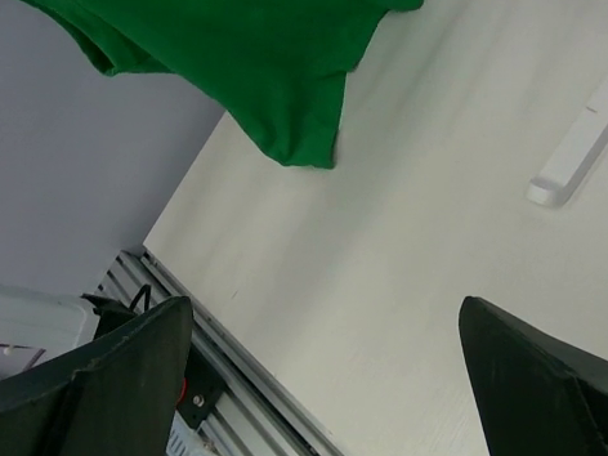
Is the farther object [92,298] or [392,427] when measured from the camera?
[92,298]

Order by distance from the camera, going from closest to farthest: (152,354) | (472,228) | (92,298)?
1. (152,354)
2. (472,228)
3. (92,298)

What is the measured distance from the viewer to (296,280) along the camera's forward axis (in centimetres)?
61.2

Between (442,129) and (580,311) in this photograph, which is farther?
(442,129)

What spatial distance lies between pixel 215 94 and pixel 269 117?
0.279ft

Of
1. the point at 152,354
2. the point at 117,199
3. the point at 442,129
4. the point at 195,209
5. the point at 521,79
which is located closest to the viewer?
the point at 152,354

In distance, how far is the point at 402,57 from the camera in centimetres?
65.3

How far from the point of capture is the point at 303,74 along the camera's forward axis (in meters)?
0.69

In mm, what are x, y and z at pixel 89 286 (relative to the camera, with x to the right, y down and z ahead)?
(-379, 104, 909)

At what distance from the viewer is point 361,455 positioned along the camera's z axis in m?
0.47

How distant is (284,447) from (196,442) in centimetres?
14.0

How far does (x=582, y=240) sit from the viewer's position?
416mm

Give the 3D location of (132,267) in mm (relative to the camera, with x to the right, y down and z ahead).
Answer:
(-292, 67, 872)

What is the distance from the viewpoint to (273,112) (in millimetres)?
651

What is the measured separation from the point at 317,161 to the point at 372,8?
0.24 meters

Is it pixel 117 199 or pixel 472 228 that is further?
pixel 117 199

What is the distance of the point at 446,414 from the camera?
1.415 feet

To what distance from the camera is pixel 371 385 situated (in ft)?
1.61

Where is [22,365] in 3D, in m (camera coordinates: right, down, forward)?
(-0.490, 0.239, 0.893)

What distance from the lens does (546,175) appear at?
0.44 m

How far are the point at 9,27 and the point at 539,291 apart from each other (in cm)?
73.6

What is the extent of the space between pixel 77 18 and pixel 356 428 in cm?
47.7

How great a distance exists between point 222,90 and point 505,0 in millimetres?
348
